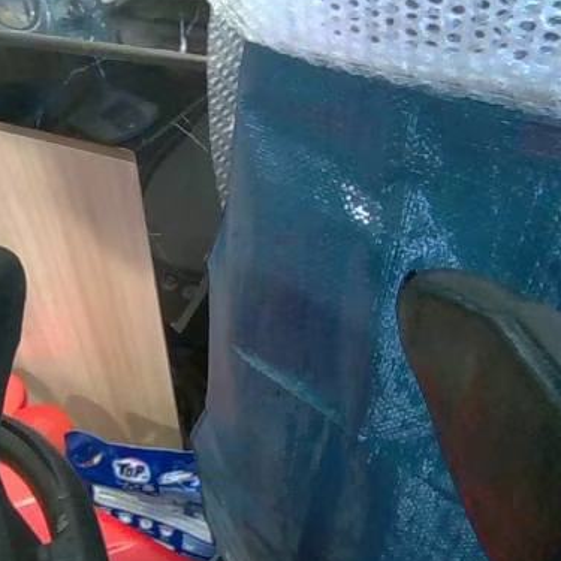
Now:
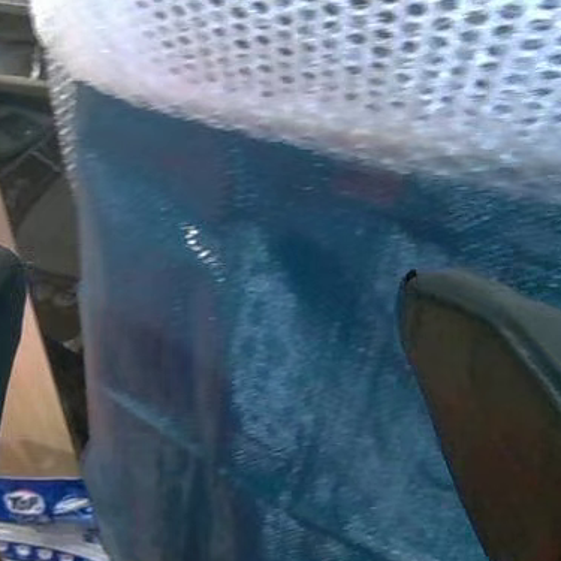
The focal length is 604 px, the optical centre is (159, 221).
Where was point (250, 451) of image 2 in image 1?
[394, 417]
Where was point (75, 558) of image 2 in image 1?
[175, 531]
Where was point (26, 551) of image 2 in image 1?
[127, 518]
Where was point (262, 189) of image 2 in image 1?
[436, 147]
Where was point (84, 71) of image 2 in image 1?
[262, 30]
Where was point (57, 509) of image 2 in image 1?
[162, 480]
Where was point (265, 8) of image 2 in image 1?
out of view
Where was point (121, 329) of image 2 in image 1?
[264, 293]
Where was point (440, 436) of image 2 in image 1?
on the gripper
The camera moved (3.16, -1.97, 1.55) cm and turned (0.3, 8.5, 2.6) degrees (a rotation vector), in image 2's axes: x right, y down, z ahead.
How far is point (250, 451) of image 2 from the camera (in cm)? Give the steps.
In image 1: (394, 417)
Lens distortion: small
Without the rotation = (394, 417) rotated by (-0.3, -8.5, -2.6) degrees = (304, 403)
Parallax in x = 304 - 250 = 54 px
Pixels from centre = 304 - 159 = 145 px
Depth = (focal length × move right - pixels from centre × move ahead) / parallax = (604 × 3.16 - 145 × 1.55) / 54 = (1908.64 - 224.75) / 54 = 1683.89 / 54 = 31.2 cm
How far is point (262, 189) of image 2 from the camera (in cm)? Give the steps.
In image 1: (436, 147)
Lens distortion: small
Without the rotation = (436, 147) rotated by (-0.3, -8.5, -2.6) degrees = (330, 144)
Parallax in x = 330 - 262 = 68 px
Pixels from centre = 330 - 159 = 171 px
Depth = (focal length × move right - pixels from centre × move ahead) / parallax = (604 × 3.16 - 171 × 1.55) / 68 = (1908.64 - 265.05) / 68 = 1643.59 / 68 = 24.2 cm
